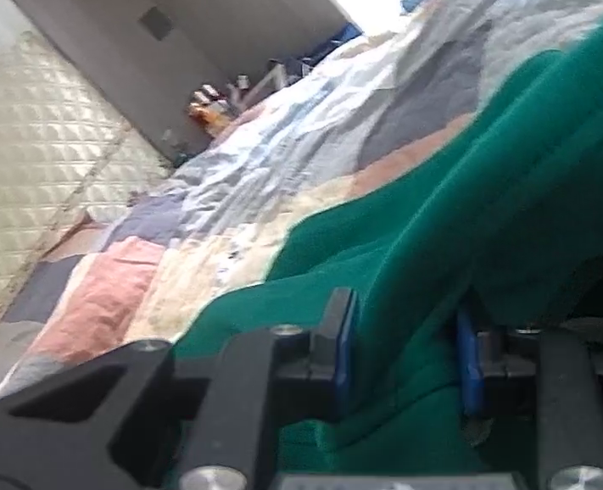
I'm wondering how far point (264, 403) is from the bed located at (304, 103). No need to be exact.
=> approx 99cm
Range to the bed located at (304, 103)? No need to be exact.
=> It's roughly 103cm from the lens.
Now find how far point (53, 232) is from point (248, 349). No need to be exact.
=> I'd say 131cm.
How far apart are point (376, 168) and point (103, 257) in real space, point to point? No need to be exact.
=> That's roughly 54cm.
I'd like the distance from the camera to point (248, 349). No need to be exact.
=> Roughly 10cm from the viewpoint.
